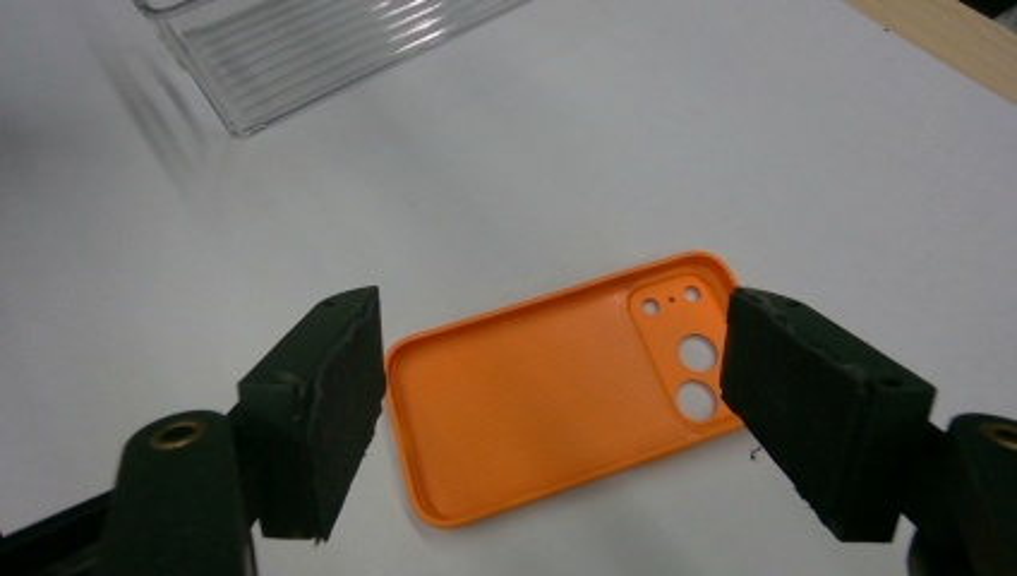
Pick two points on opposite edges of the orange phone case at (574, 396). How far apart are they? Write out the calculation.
Physical size: about 7.6 cm
Edge pixels: (543, 295), (599, 478)
Size in pixels = sqrt((599 - 543)^2 + (478 - 295)^2) = 191 px
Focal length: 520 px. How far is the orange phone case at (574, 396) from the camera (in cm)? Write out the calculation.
Depth = focal length * physical size / size in pixels = 520 * 7.6 / 191 = 20.7 cm
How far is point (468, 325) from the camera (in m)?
0.219
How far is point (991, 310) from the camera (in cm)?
23.1
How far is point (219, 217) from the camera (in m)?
0.249
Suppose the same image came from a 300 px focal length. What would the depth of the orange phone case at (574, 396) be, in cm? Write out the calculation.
Depth = focal length * physical size / size in pixels = 300 * 7.6 / 191 = 11.9 cm
